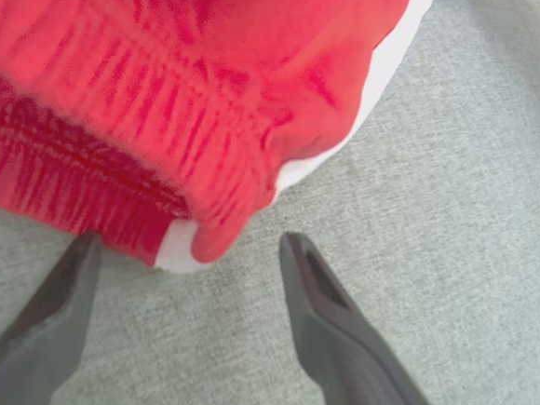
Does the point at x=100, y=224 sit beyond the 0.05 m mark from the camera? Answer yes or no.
Yes.
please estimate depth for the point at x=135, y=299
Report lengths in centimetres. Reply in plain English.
The range from the camera to the point at x=135, y=299 is 9.7 cm.
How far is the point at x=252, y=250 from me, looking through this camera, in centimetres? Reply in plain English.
From the viewpoint of this photo, the point at x=252, y=250 is 11.8 cm away.
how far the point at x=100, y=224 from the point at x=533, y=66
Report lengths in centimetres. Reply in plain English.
The vector from the point at x=100, y=224 to the point at x=533, y=66 has a length of 25.1 cm.
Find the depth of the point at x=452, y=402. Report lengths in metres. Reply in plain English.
The point at x=452, y=402 sits 0.153 m from the camera.
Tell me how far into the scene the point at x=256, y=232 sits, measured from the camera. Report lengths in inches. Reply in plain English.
From the lens, the point at x=256, y=232 is about 4.7 in away.
